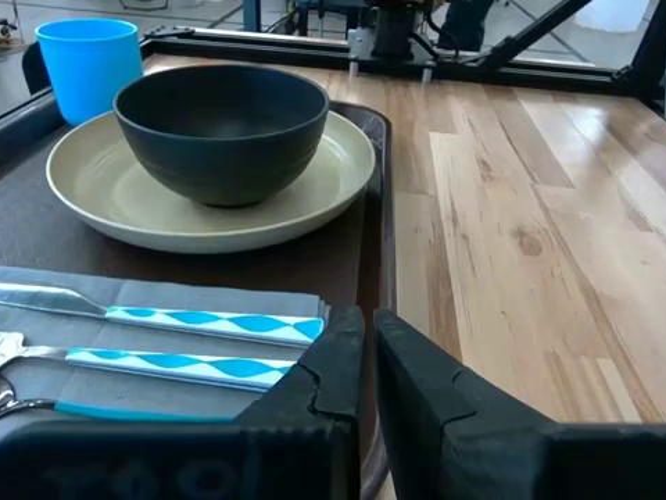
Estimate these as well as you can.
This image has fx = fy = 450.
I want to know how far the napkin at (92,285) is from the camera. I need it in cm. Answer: 26.5
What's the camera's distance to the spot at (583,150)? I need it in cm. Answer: 49.6
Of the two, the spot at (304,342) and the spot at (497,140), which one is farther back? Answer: spot at (497,140)
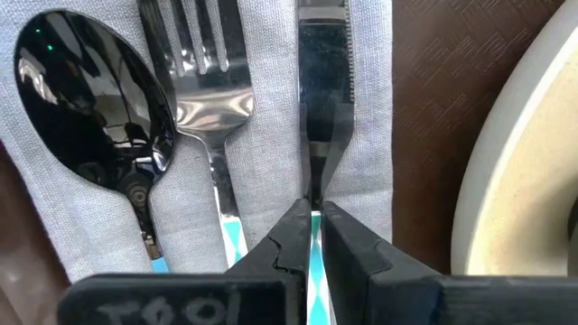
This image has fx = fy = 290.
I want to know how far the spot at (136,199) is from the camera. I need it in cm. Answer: 9.6
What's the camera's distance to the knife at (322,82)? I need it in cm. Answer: 9.2
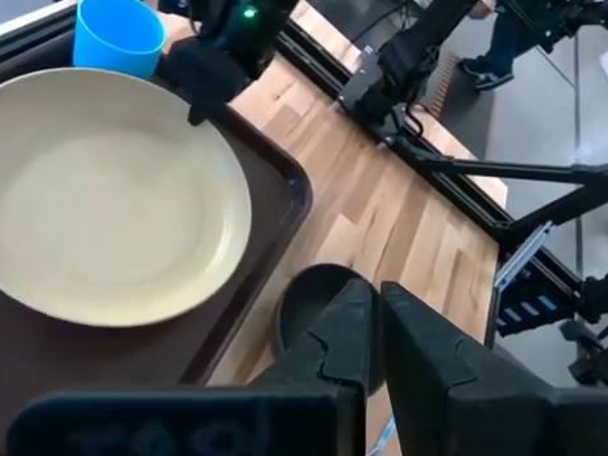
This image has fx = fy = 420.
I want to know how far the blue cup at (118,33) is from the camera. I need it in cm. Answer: 51.5
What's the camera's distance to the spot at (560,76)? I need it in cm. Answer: 417.0
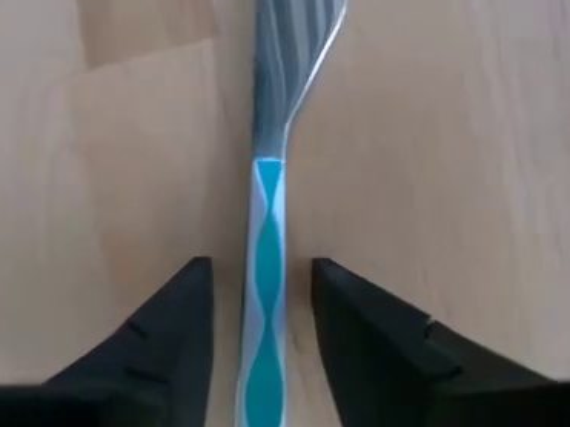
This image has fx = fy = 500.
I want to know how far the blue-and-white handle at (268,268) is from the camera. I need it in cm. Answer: 10.7
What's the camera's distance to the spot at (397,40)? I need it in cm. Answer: 10.4
